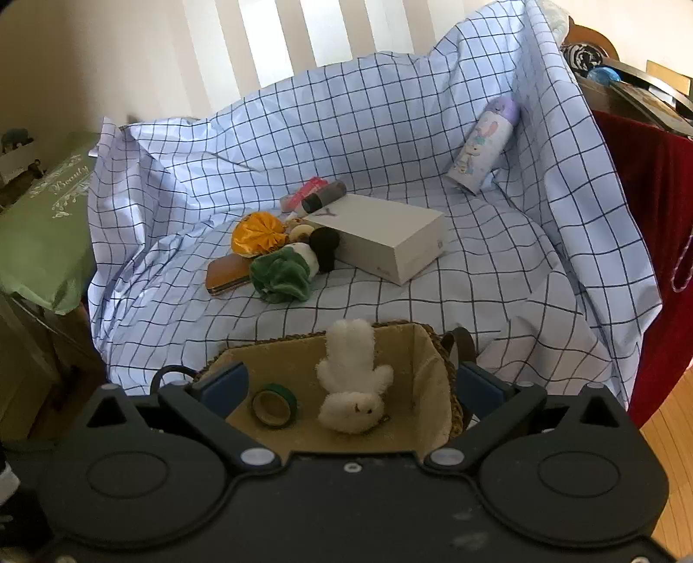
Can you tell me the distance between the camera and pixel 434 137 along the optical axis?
541mm

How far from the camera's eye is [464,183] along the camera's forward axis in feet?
1.615

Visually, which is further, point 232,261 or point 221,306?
point 232,261

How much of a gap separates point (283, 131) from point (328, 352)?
0.466 m

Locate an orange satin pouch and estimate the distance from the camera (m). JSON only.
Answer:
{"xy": [255, 234], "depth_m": 0.423}

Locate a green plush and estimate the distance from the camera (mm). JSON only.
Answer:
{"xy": [281, 274], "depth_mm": 357}

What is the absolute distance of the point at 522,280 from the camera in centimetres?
32.8

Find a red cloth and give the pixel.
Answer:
[649, 216]

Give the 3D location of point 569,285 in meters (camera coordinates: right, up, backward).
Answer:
(0.216, 0.001, -0.275)

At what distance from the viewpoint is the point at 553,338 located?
0.265 metres

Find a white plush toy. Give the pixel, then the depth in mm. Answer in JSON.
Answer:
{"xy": [350, 381], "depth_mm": 294}

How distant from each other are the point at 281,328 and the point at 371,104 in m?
0.446

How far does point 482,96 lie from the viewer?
19.08 inches

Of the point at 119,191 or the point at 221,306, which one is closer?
the point at 221,306

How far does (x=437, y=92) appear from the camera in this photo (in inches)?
19.73

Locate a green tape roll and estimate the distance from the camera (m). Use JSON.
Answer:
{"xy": [274, 403], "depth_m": 0.329}

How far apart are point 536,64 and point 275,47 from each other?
500mm

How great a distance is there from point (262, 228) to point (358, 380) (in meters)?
0.249

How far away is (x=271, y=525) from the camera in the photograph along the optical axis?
39 millimetres

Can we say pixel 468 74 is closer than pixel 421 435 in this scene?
No

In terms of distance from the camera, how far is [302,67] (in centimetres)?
55.3

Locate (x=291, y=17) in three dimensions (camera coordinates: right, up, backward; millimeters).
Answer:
(-130, 549, -484)
